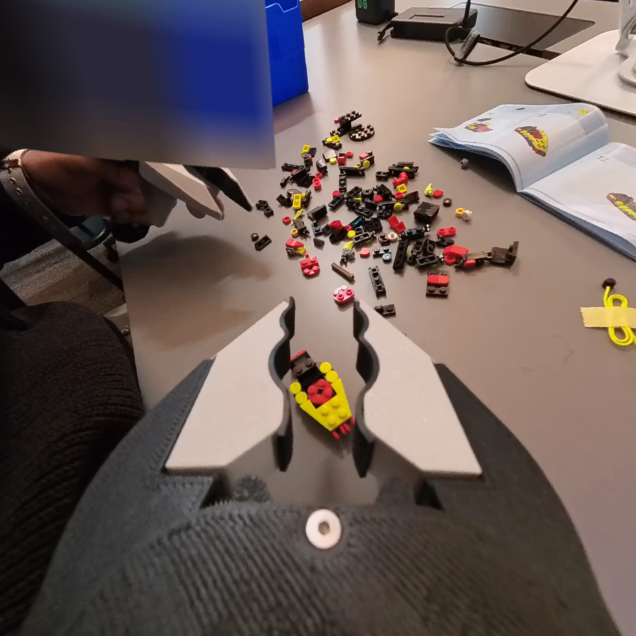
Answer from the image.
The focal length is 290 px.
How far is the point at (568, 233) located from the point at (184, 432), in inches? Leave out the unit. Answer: 11.5
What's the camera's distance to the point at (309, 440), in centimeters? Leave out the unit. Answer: 18.3
